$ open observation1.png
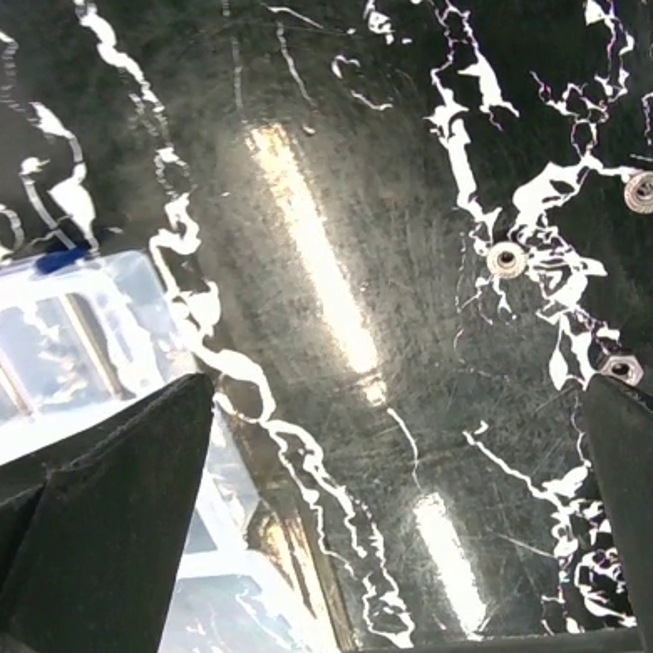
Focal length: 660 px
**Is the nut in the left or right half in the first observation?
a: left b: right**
b

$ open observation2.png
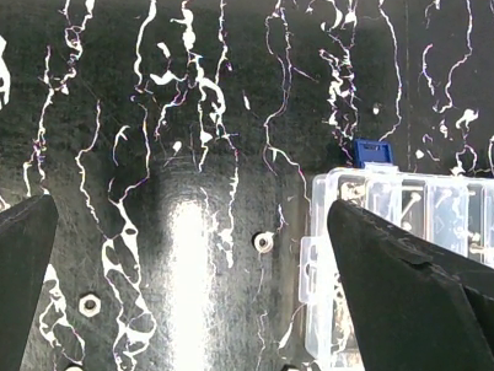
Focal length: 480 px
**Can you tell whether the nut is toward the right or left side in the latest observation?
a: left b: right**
a

